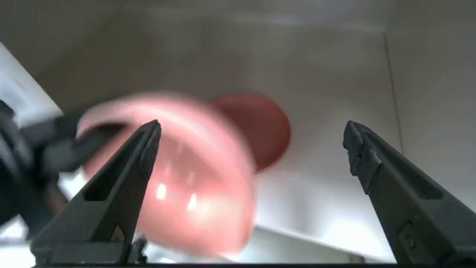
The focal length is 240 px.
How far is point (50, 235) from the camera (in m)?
0.064
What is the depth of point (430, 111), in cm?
28.9
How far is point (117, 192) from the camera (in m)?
0.079
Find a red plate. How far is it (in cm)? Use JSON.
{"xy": [265, 127], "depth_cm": 36.3}
